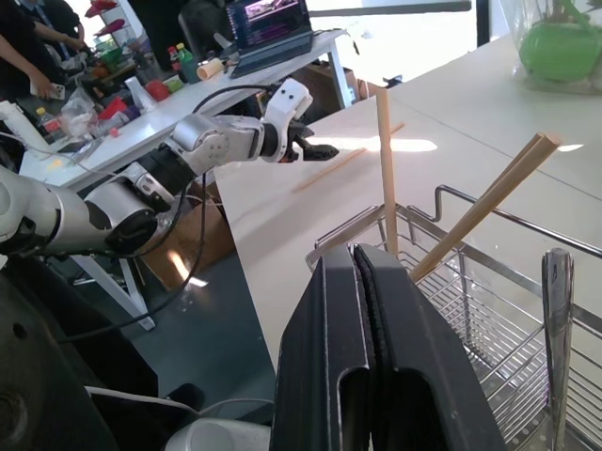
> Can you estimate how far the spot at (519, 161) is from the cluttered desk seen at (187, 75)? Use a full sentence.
From the cluttered desk seen at (187, 75) to the spot at (519, 161) it is 149.9 cm.
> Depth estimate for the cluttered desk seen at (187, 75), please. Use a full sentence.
The camera sees the cluttered desk seen at (187, 75) at a depth of 144.9 cm.
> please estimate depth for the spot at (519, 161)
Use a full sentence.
The depth of the spot at (519, 161) is 16.6 cm.
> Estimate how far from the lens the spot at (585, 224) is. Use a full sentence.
The spot at (585, 224) lies at roughly 37.9 cm from the camera.
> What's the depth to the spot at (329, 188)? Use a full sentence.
From the viewpoint of this photo, the spot at (329, 188) is 57.8 cm away.
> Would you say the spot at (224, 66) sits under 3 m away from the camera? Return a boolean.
True
